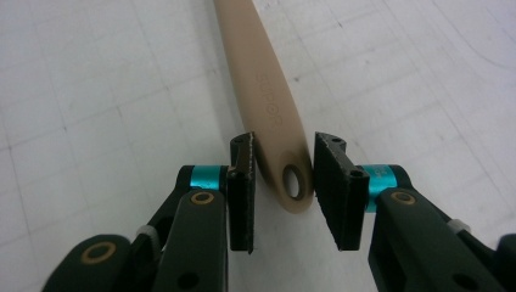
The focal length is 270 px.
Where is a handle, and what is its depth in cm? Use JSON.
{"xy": [269, 114], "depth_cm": 9.7}
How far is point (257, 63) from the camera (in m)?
0.10
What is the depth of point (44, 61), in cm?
12.7
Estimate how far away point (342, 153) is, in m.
0.08
